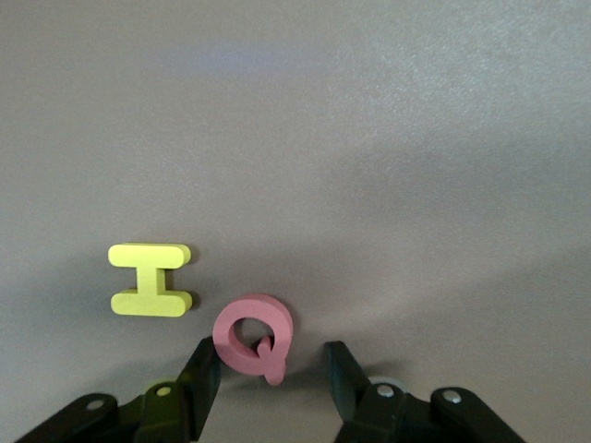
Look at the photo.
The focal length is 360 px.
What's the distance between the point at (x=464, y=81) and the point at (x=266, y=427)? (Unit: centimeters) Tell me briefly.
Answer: Roughly 16.3 cm.
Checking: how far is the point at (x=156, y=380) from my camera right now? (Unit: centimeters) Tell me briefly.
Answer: Looks like 15.6 cm.
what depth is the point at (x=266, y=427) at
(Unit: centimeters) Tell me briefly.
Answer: About 15.5 cm from the camera.
